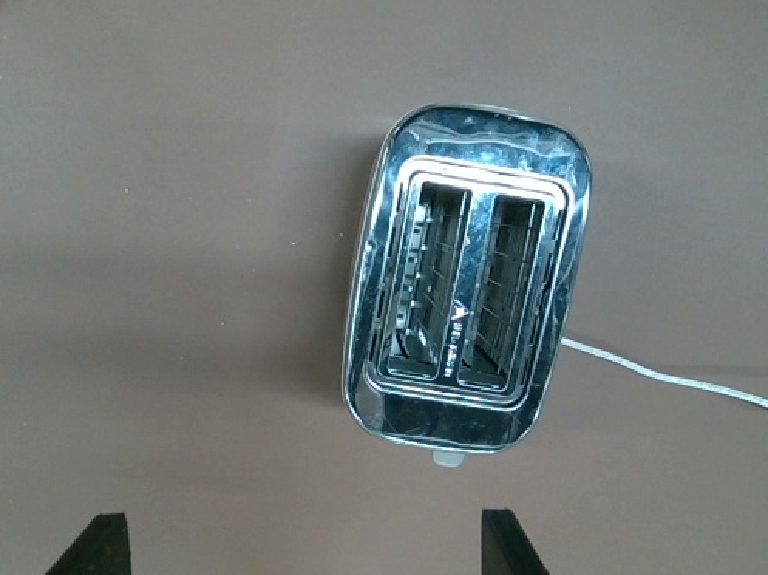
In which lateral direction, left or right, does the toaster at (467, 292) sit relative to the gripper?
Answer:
right
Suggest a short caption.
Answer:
A shiny two-slot toaster seen from above on a plain brownish surface.
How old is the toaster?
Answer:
I can't tell the toaster's age from a photo.
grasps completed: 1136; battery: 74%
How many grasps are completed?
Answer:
1136 grasps are completed.
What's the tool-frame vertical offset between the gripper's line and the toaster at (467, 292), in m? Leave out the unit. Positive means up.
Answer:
0.037
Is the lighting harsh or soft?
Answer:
The lighting is fairly soft, with a blurry shadow on the surface.
